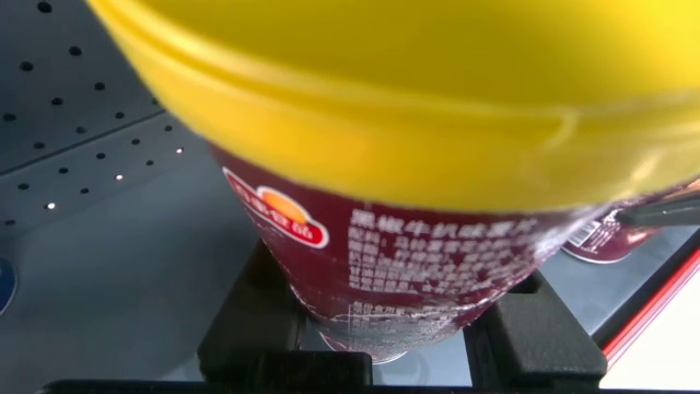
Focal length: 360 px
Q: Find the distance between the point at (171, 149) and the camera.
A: 11.3 in
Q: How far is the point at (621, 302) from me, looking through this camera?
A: 9.9 in
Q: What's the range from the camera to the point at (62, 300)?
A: 9.5 in
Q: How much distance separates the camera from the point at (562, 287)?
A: 10.1 in
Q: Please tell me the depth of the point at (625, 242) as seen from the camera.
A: 9.0 in
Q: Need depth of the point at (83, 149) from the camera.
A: 9.7 in
